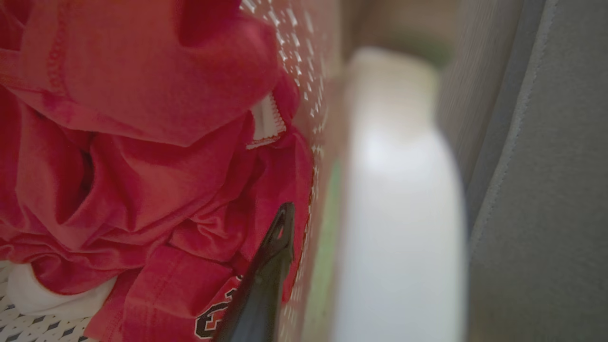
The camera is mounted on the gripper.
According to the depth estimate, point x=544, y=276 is 15.6cm from the camera.
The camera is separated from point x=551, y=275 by 15.2cm.
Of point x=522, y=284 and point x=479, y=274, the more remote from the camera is point x=479, y=274.
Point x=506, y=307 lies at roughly 17.5cm from the camera.
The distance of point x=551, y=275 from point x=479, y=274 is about 6.2cm.
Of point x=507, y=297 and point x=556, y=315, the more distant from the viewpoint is point x=507, y=297.
